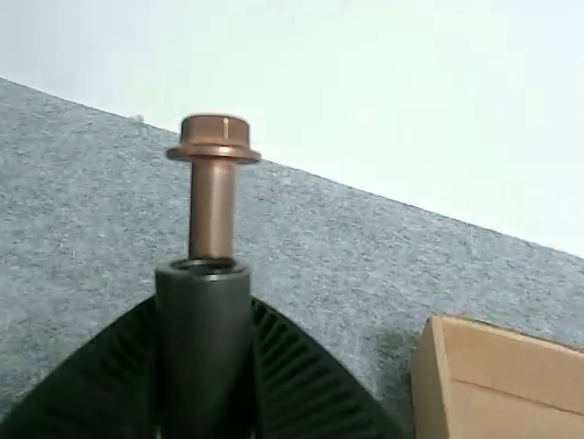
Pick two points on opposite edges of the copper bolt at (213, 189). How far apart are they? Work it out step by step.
Actual span ≈ 3.1 cm
Edges: (213, 115), (213, 257)
Span in the image = 257 - 115 = 142 px
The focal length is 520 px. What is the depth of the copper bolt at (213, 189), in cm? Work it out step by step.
Distance from the camera = focal length × actual span / span in the image = 520 × 3.1 / 142 = 11.4 cm
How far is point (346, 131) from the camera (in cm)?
44.7
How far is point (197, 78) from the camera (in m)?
0.47
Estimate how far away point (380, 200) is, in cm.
45.4
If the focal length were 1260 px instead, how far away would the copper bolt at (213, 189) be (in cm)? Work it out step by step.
Distance from the camera = focal length × actual span / span in the image = 1260 × 3.1 / 142 = 27.5 cm
